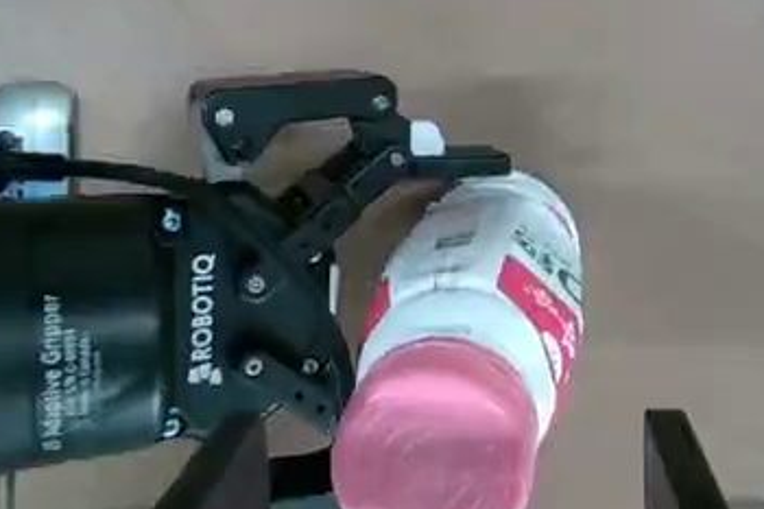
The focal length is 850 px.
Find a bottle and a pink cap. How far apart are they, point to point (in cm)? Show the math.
Bottle: at (472, 335), depth ≈ 18.0 cm
Pink cap: at (433, 459), depth ≈ 15.8 cm
Gap across the image ≈ 2.0 cm
Depth gap = 18.0 − 15.8 = 2.2 cm
Straight-line distance = √(gap across the image² + depth gap²) = √(2.0² + 2.2²) = 3.0 cm
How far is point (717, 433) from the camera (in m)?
0.359
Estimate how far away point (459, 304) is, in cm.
19.2
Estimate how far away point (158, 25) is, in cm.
36.1
